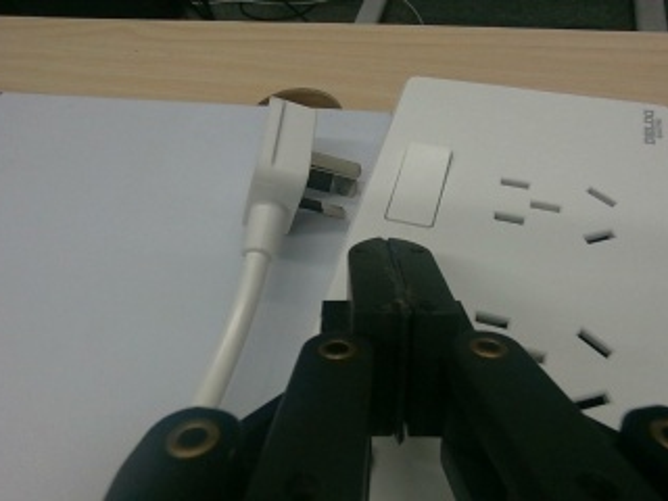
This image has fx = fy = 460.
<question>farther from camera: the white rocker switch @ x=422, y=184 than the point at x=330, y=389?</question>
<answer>yes</answer>
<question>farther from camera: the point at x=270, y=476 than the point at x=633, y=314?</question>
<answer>no</answer>
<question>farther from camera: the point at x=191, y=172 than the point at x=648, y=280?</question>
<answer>yes</answer>
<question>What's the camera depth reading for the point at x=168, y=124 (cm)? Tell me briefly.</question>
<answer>Somewhere near 20.5 cm.</answer>
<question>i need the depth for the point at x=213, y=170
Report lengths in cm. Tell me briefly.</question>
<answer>Approximately 18.5 cm.</answer>
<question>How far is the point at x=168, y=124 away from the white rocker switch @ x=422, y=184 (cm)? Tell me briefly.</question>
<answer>12.9 cm</answer>
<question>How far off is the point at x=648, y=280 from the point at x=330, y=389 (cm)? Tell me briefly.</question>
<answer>It comes to 9.2 cm.</answer>
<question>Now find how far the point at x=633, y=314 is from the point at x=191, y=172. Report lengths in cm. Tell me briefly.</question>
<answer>Around 16.0 cm.</answer>
